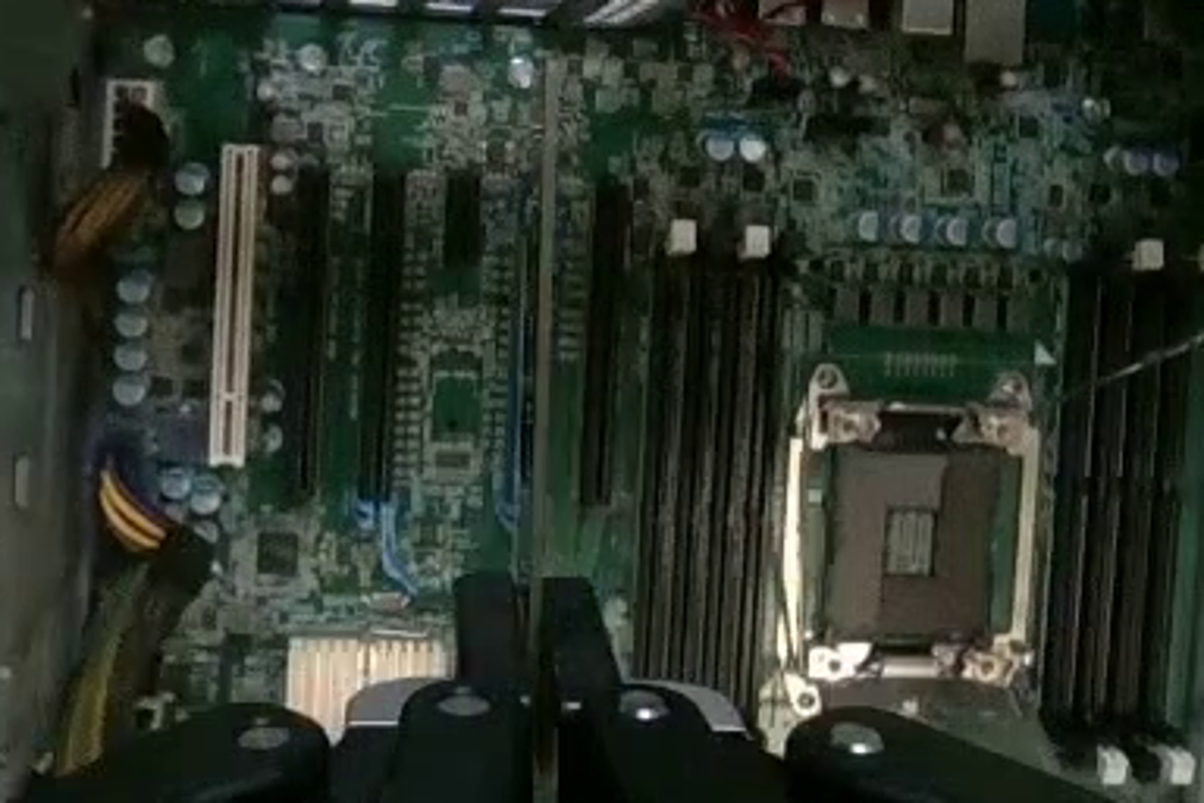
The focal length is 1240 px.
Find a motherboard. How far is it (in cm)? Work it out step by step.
Location: (678, 318)
Edges: (93, 379), (1065, 355)
Size in the image = sqrt((1065 - 93)^2 + (379 - 355)^2) = 972 px
Real size: about 28.1 cm
Distance from the camera = focal length * real size / size in the image = 1240 * 28.1 / 972 = 35.8 cm
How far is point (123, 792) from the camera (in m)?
0.09
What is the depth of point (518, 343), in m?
0.35
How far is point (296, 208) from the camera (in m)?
0.34
